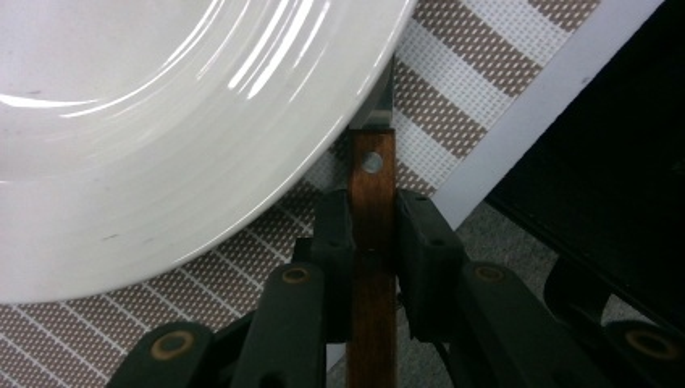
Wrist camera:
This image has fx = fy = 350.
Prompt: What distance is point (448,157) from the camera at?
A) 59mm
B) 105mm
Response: B

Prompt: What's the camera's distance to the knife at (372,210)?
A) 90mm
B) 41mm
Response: A

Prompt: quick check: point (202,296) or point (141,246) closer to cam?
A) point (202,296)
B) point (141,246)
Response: B

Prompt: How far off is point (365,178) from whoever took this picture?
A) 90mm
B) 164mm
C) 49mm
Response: A

